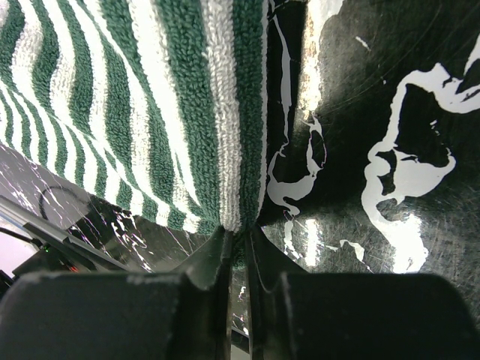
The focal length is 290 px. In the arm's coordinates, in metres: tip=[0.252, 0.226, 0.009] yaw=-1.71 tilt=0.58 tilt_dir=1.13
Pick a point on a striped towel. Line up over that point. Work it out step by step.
Striped towel: at (136, 97)
Where the gripper would land: (243, 216)
Gap right in the image: about -0.046 m
Gap up in the image: about 0.059 m
Image right, in the arm's axes = (cos(yaw), sin(yaw)) = (cos(-1.71), sin(-1.71)) = (-0.139, -0.990)
Image up, in the arm's axes = (-sin(yaw), cos(yaw)) = (0.990, -0.139)
Move = gap right * image right + gap up * image up = -0.046 * (-0.139, -0.990) + 0.059 * (0.990, -0.139) = (0.065, 0.037) m
Goal = tip + move = (0.252, 0.226) + (0.065, 0.037) = (0.317, 0.263) m
Length of the move = sqrt(0.065^2 + 0.037^2) = 0.075 m
Lined up to begin with (within 0.02 m)? 0.075 >= 0.02, so no
